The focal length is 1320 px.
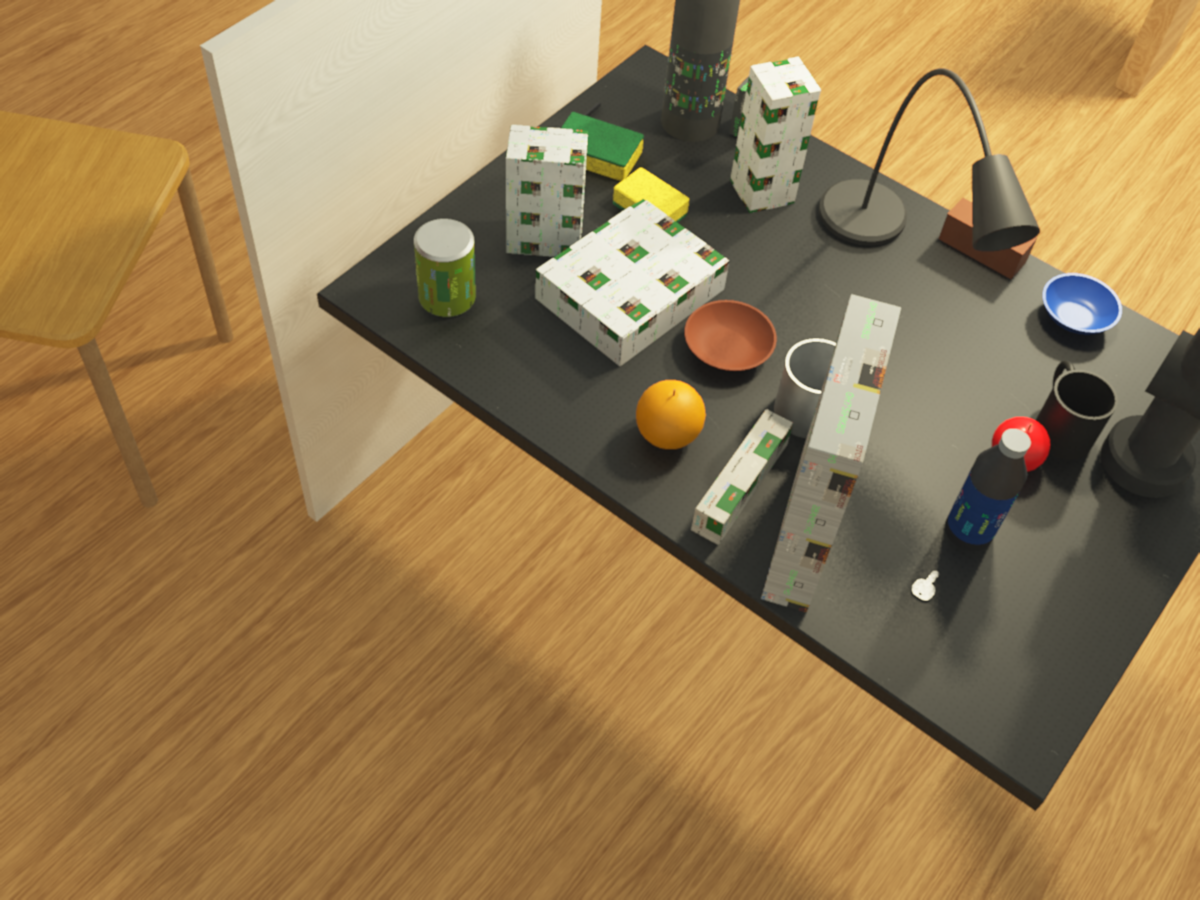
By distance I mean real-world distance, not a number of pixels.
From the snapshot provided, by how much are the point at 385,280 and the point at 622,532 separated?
2.413 feet

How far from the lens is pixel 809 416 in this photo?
1.585m

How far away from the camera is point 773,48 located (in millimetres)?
3097

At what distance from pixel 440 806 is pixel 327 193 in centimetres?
91.6

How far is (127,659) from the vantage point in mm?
2095

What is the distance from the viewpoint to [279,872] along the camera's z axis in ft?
6.272

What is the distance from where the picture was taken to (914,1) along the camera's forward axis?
3.235 metres

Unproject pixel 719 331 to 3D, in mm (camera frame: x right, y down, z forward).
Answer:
(155, -154, 1710)

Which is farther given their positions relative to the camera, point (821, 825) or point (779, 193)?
point (821, 825)

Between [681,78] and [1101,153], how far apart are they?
4.900 feet

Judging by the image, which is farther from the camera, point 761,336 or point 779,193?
point 779,193

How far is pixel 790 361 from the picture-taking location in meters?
1.603

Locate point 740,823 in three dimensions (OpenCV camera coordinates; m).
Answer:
(0.213, 0.566, 1.992)

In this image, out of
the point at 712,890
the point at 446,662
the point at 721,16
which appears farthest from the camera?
the point at 446,662

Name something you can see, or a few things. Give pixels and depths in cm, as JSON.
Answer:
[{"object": "can", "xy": [445, 267], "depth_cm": 162.5}]

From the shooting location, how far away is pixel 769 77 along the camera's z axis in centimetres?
171.0

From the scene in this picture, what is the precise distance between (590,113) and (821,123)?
1149 millimetres

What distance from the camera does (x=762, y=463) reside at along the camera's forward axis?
1.537 meters
